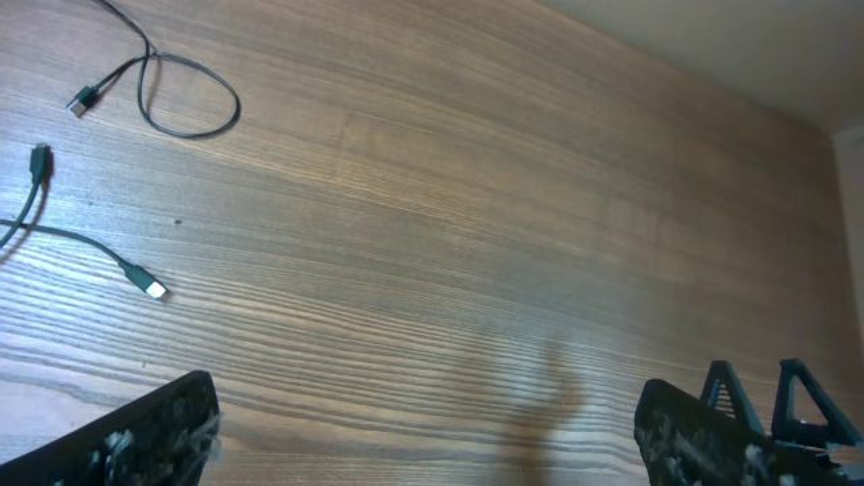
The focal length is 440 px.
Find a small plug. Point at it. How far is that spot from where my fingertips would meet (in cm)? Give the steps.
Where the fingertips would meet: at (428, 398), depth ≈ 9.5 cm
Small plug: at (85, 99), depth ≈ 41.1 cm
Ahead = object depth - fingertip depth = 41.1 - 9.5 = 31.6 cm
Right of the fingertips ≈ -32.9 cm
Down from the fingertips ≈ -17.0 cm
Distance = sqrt(ahead^2 + right^2 + down^2) = sqrt(31.6^2 + (-32.9)^2 + (-17.0)^2) = 48.7 cm
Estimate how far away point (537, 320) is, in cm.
54.4
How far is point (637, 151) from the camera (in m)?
0.675
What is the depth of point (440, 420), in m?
0.474
